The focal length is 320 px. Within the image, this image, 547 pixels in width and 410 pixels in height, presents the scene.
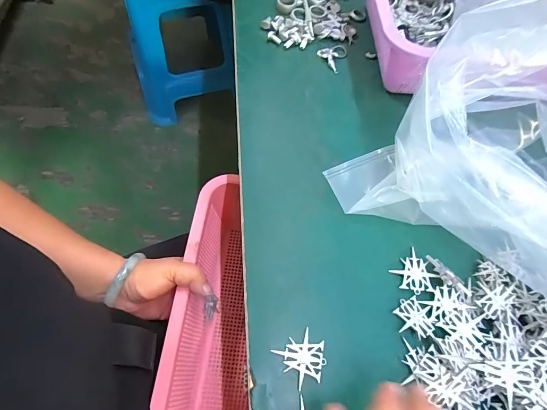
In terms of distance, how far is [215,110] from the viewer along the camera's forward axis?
3.780 feet

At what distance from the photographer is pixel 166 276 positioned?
316mm

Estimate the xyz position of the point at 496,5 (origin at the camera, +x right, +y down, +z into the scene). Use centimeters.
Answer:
(16.4, -14.6, 23.5)

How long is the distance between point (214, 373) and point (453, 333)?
258mm

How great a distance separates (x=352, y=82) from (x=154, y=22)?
793 mm

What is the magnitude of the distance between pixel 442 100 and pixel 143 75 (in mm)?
1097

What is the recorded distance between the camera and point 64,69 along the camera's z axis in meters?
1.232

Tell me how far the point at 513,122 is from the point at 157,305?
1.364 feet

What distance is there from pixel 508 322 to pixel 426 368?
0.252ft

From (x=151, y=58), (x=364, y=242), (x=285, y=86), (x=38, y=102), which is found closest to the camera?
(x=364, y=242)

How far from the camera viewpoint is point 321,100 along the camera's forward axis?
35.7cm

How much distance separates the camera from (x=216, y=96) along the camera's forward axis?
1126mm

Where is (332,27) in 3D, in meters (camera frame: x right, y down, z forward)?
(0.073, -0.221, 0.401)

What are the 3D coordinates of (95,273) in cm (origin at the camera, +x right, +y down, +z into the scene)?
(-17.0, 6.6, 30.8)

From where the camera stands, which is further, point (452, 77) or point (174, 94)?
point (174, 94)

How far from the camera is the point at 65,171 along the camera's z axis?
1.073m

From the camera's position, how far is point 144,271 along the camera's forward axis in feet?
1.038

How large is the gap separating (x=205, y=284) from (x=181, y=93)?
938 millimetres

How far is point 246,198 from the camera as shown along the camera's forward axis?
0.984 ft

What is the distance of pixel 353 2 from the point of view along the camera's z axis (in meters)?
0.433

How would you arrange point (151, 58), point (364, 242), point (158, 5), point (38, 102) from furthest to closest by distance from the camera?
1. point (38, 102)
2. point (151, 58)
3. point (158, 5)
4. point (364, 242)

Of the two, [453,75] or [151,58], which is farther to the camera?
[151,58]

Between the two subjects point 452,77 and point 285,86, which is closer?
point 452,77
